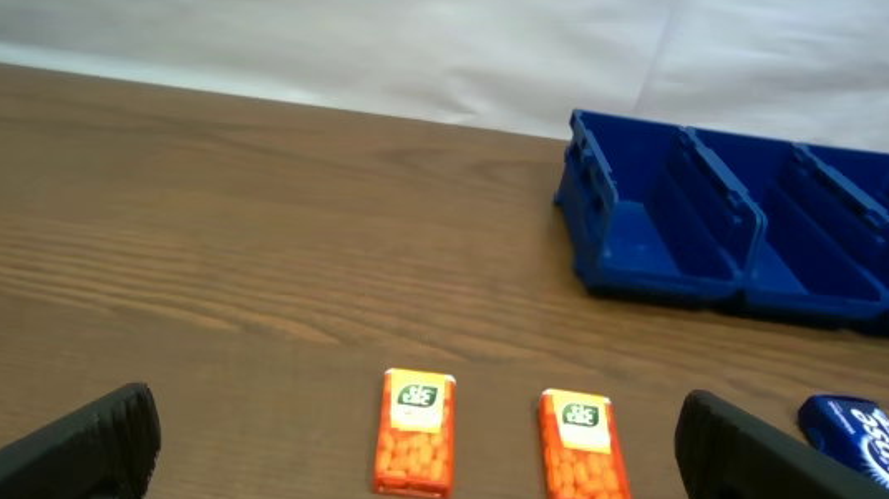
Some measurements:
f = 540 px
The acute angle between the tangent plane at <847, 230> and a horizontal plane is 89 degrees.
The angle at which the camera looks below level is 36 degrees.
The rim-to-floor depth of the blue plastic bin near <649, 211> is 3.1 in.
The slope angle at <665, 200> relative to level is 90 degrees.
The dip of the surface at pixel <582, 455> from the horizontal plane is 4 degrees.
